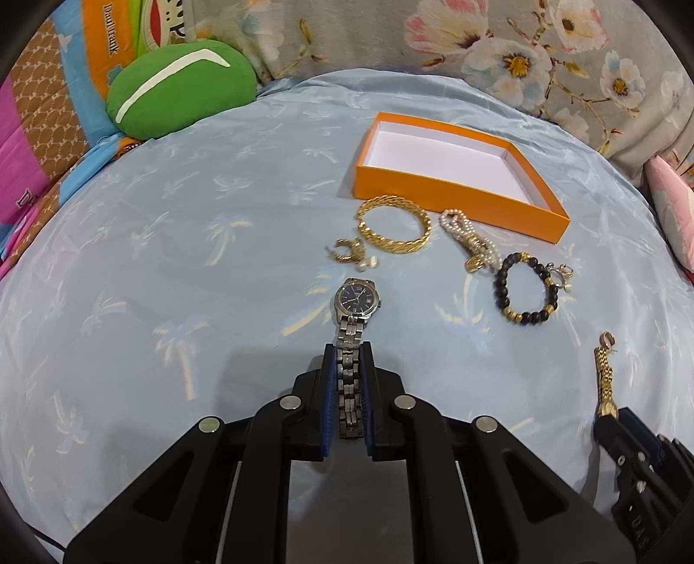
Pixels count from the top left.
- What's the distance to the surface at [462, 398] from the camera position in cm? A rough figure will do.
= 12
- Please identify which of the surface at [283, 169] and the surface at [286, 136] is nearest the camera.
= surface at [283, 169]
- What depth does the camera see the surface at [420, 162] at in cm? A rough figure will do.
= 28
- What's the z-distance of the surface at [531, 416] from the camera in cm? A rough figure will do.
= 11
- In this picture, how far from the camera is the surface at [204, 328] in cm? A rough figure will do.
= 14
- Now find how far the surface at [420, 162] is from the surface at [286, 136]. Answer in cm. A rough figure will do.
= 19
